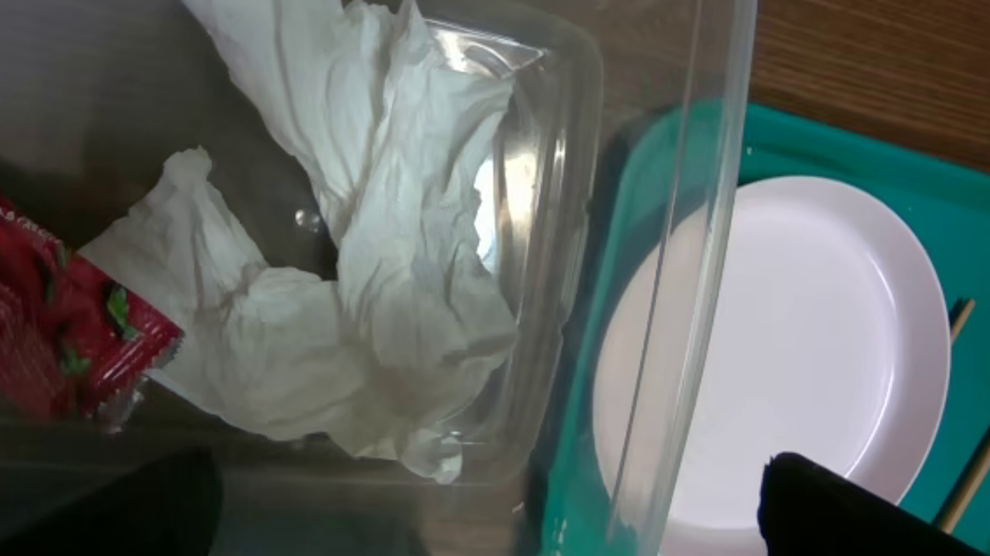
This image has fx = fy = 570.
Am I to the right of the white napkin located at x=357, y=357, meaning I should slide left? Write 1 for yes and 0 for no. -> 1
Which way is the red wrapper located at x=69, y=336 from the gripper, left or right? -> left
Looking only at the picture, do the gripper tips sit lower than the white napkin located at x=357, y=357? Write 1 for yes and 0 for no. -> 1
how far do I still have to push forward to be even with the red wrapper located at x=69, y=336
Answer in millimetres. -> approx. 69 mm
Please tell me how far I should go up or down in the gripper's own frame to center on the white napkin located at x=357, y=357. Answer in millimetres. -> down by 40 mm
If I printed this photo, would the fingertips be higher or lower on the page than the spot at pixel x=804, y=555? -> higher
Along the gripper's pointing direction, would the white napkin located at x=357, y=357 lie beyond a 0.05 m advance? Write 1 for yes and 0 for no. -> 1
